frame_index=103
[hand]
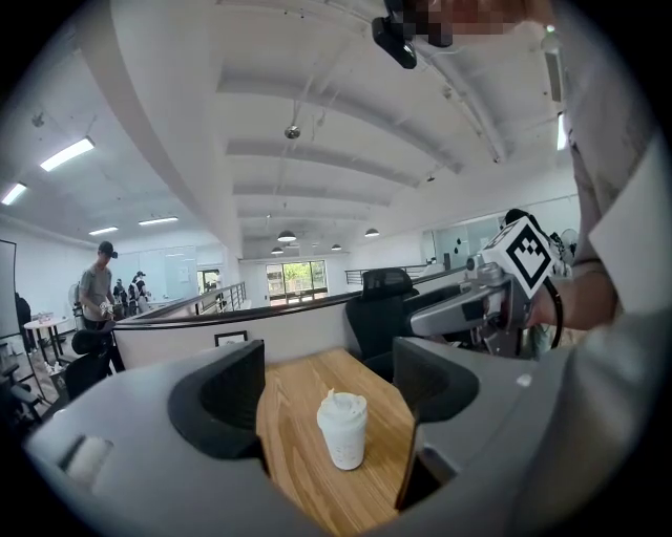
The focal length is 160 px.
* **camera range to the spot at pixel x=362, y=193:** 5.16 metres.
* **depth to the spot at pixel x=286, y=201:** 4.77 metres.
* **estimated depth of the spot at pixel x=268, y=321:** 0.71 metres.
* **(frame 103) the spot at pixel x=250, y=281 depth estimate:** 5.47 metres.
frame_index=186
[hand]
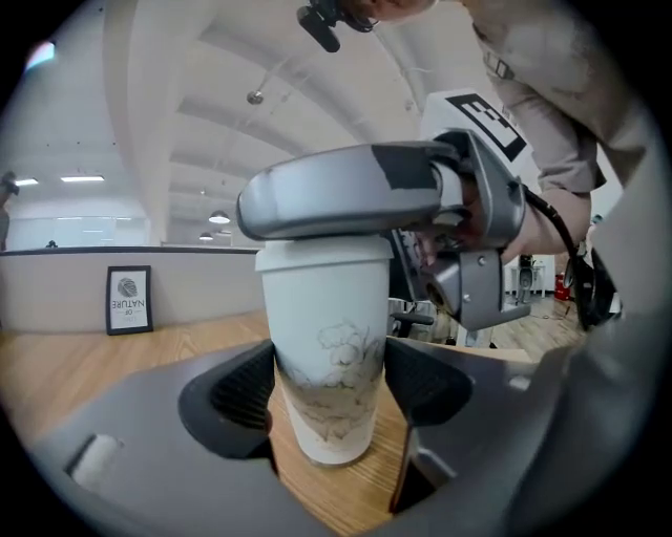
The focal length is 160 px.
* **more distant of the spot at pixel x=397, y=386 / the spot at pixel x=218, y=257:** The spot at pixel x=218, y=257.
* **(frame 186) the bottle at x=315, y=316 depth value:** 0.07 metres.
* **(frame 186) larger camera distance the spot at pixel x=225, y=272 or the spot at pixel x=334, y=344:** The spot at pixel x=225, y=272.
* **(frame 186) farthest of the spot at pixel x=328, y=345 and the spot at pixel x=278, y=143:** The spot at pixel x=278, y=143.
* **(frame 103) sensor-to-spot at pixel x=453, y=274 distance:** 1.57 metres.
